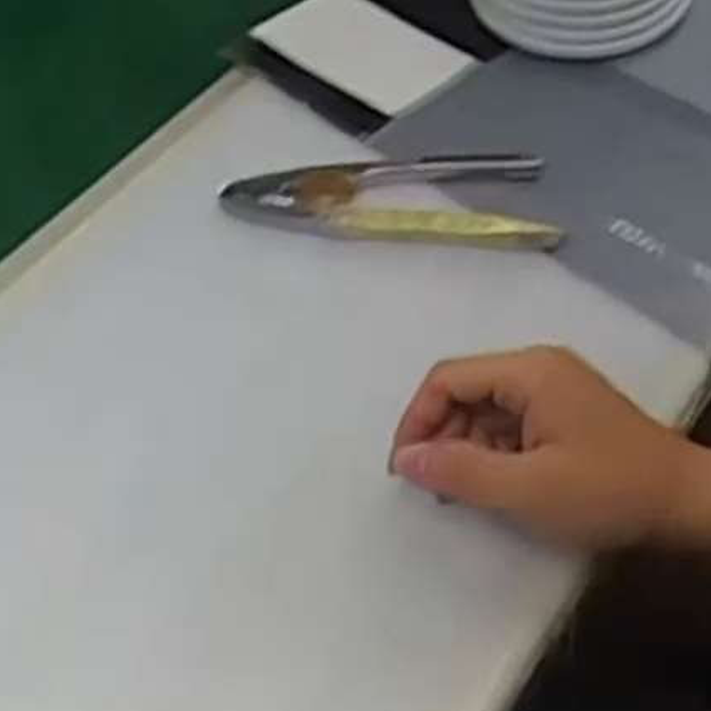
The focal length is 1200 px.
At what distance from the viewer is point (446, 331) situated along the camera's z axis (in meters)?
0.572

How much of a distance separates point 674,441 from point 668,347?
10.1cm

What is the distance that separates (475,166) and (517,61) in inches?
3.99

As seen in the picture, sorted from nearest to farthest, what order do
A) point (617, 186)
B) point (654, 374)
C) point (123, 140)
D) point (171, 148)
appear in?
1. point (654, 374)
2. point (617, 186)
3. point (171, 148)
4. point (123, 140)

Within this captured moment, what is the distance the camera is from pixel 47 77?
3.158ft

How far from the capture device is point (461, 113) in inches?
25.18

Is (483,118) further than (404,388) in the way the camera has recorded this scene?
Yes

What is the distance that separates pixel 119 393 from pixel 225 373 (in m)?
0.049

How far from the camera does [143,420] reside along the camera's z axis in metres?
0.560

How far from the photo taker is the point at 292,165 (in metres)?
0.640

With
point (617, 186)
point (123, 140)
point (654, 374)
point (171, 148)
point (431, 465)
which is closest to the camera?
point (431, 465)

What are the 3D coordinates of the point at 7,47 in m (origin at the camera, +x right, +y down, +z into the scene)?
(-0.267, -0.237, 0.938)

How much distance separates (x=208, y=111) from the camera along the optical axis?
68.7cm

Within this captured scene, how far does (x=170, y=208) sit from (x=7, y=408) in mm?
139

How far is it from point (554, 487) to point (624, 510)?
0.027 m

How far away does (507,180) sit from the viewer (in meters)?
0.613

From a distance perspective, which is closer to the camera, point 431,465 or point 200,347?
point 431,465

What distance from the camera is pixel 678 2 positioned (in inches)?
26.28

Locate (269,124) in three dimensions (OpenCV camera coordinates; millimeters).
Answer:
(-47, -127, 664)

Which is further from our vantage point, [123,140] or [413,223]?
[123,140]

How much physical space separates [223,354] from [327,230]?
8.6 centimetres

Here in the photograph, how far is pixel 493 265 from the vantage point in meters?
0.586

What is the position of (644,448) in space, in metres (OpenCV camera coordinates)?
(0.110, 0.035, 0.450)
